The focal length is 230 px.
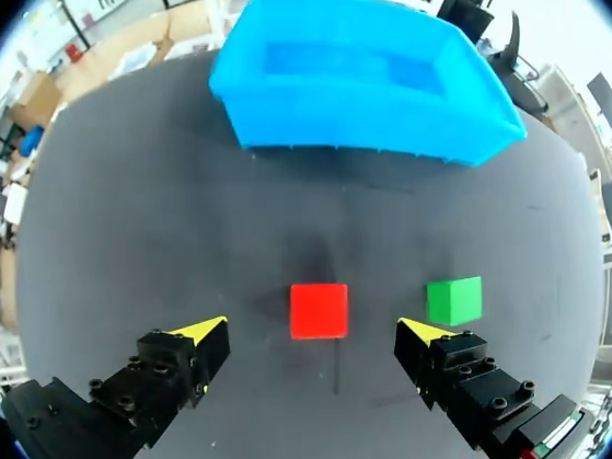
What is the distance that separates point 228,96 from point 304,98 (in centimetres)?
4.4

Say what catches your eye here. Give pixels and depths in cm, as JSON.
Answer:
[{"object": "red cube", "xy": [319, 311], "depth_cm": 11.4}, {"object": "blue plastic box", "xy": [362, 90], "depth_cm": 10.6}, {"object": "green cube", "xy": [454, 300], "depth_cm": 11.9}]

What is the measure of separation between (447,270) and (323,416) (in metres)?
0.144

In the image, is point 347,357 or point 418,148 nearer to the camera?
point 347,357

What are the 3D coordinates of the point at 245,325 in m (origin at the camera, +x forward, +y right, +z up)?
(0.139, -0.040, -0.063)

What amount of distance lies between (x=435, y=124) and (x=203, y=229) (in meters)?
0.177

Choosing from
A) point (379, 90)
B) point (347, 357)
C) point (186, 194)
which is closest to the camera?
point (379, 90)

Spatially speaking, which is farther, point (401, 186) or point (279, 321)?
point (401, 186)

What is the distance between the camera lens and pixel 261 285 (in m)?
0.146

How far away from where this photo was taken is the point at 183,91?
183 mm

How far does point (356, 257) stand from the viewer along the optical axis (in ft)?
0.497

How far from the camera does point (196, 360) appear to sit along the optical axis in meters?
0.069

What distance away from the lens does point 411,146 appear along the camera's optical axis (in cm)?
15.9

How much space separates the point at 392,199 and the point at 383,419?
171 mm

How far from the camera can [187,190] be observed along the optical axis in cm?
15.8

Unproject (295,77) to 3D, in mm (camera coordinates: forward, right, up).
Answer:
(101, -6, 79)

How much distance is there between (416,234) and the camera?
15.7cm

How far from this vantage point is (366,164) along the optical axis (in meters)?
0.168
